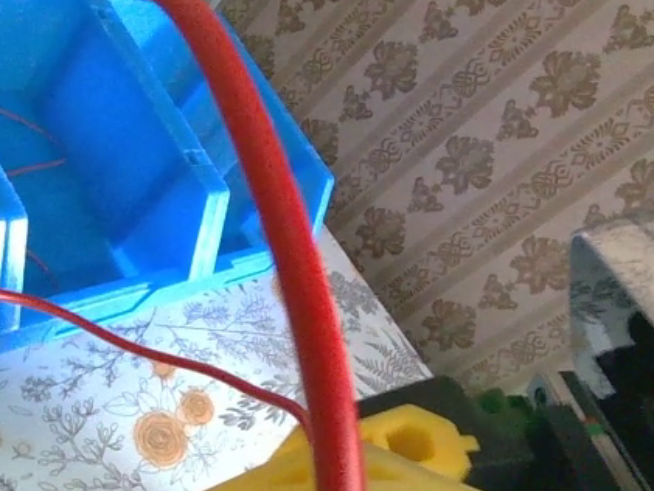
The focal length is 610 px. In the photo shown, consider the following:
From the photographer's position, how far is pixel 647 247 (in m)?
0.099

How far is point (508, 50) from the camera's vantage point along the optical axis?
2.097ft

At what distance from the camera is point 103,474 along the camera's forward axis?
0.367 metres

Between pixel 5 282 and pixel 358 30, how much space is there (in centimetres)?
53.3

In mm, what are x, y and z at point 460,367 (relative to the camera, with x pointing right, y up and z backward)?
(164, -150, -740)

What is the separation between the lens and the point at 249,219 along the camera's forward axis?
1.925 ft

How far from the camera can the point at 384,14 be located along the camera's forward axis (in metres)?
0.698

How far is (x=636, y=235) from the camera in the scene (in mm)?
101

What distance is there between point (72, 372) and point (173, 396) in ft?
0.244

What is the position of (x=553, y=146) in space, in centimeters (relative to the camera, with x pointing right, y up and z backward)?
(23.9, 10.4, -63.7)

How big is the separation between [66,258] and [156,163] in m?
0.095

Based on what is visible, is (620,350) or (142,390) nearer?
(620,350)

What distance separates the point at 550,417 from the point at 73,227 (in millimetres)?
401

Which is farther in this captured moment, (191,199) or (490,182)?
(490,182)

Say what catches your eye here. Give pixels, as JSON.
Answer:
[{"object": "thinner red wire", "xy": [64, 313]}, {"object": "thick red cable", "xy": [274, 188]}]

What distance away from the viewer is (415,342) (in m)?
0.764

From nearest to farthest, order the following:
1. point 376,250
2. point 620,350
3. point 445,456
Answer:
1. point 620,350
2. point 445,456
3. point 376,250

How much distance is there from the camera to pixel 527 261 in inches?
26.53
